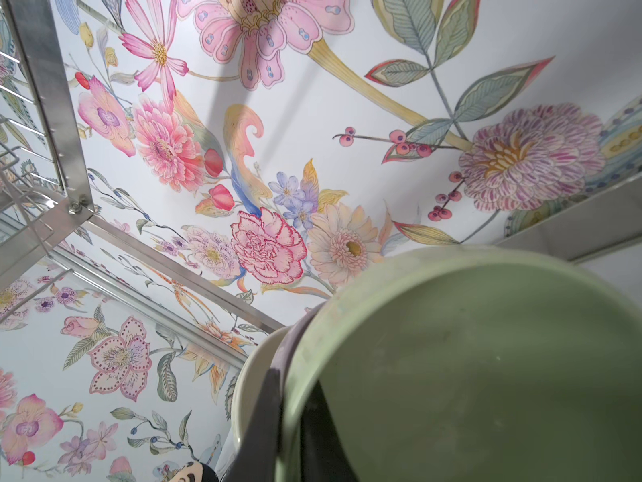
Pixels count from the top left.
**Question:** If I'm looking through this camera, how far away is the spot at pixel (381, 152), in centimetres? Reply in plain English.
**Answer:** The estimated depth of the spot at pixel (381, 152) from the camera is 26.5 cm.

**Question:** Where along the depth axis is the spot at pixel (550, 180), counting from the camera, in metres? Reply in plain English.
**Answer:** The spot at pixel (550, 180) appears at a camera distance of 0.240 m.

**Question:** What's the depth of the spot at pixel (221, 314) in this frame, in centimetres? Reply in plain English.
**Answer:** The depth of the spot at pixel (221, 314) is 61.5 cm.

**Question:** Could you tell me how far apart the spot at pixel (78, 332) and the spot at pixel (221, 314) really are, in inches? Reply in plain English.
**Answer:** The direct distance between the spot at pixel (78, 332) and the spot at pixel (221, 314) works out to 13.7 in.

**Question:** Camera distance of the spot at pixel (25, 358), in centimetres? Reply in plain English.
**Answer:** Relative to the camera, the spot at pixel (25, 358) sits at a depth of 51.5 cm.

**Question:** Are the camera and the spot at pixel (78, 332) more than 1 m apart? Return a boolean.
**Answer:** False

